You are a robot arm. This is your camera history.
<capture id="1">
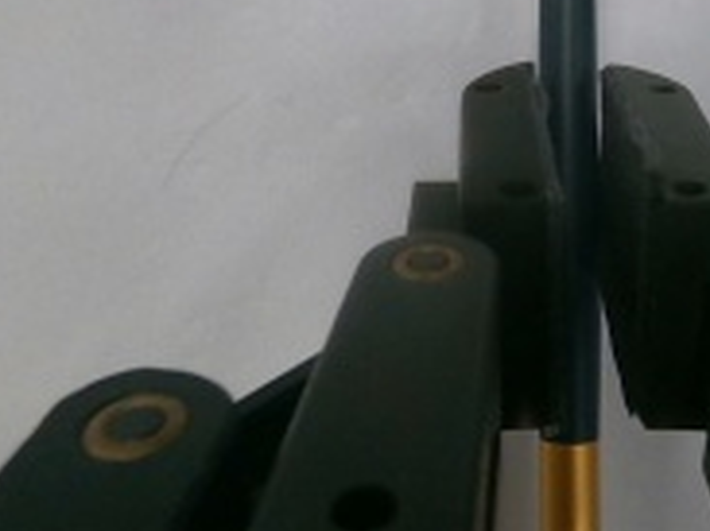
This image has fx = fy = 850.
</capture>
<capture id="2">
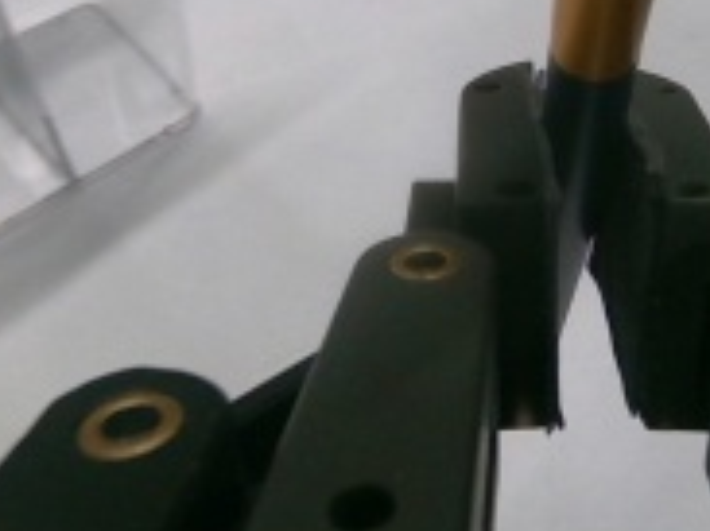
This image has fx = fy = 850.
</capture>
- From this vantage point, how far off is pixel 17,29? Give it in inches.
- 7.6 inches
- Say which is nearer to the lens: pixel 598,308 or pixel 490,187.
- pixel 490,187
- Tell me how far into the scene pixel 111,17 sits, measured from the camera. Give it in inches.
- 8.2 inches
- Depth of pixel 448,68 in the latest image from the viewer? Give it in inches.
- 10.8 inches
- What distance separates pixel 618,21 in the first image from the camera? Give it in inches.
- 4.3 inches
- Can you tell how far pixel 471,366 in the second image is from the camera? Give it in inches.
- 2.7 inches
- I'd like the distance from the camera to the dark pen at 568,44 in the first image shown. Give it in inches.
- 3.8 inches
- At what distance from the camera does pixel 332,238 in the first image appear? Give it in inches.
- 4.6 inches
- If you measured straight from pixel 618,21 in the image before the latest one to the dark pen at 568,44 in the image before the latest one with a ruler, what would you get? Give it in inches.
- 0.7 inches
